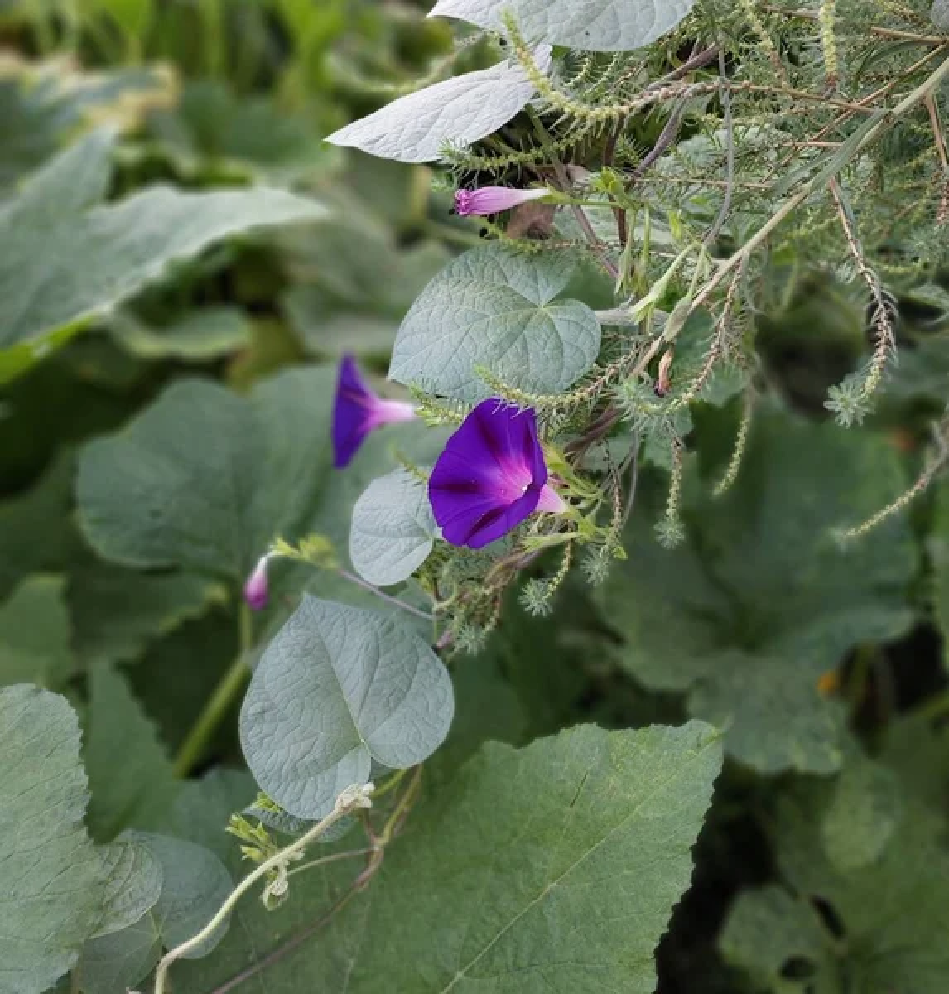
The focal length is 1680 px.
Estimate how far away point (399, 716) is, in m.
0.686
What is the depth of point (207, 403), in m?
0.955
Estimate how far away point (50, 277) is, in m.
0.993
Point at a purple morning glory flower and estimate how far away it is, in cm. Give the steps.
Position in the image: (491, 476)
Opposite edges: (462, 544), (519, 410)
Size in pixels = sqrt((519 - 462)^2 + (544 - 410)^2) = 146 px
Physical size ≈ 5.8 cm
Distance from the camera = focal length * physical size / size in pixels = 1680 * 5.8 / 146 = 66.7 cm
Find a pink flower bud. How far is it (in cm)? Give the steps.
Position in the image: (496, 199)
Opposite edges: (456, 204), (550, 193)
Size in pixels = sqrt((550 - 456)^2 + (204 - 193)^2) = 95 px
Physical size ≈ 3.8 cm
Distance from the camera = focal length * physical size / size in pixels = 1680 * 3.8 / 95 = 67.2 cm
